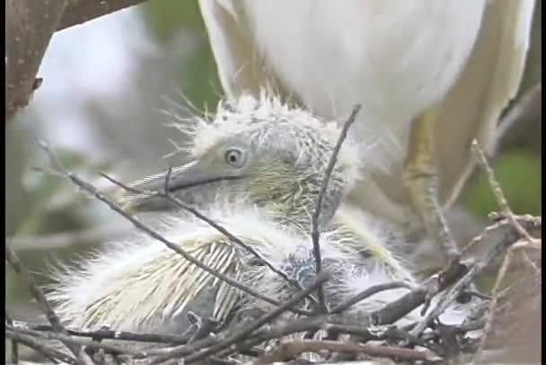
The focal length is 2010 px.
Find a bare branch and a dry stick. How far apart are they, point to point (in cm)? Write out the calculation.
Bare branch: pixel (320, 205), depth: about 73.6 cm
Dry stick: pixel (149, 229), depth: about 73.4 cm
Offset in the image plane: about 6.3 cm
Depth offset = 73.6 - 73.4 = 0.2 cm
Straight-line distance = sqrt(offset in the image plane^2 + depth offset^2) = sqrt(6.3^2 + 0.2^2) = 6.3 cm
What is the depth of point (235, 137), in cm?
86.0
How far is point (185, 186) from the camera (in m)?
0.86
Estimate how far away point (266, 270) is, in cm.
78.3
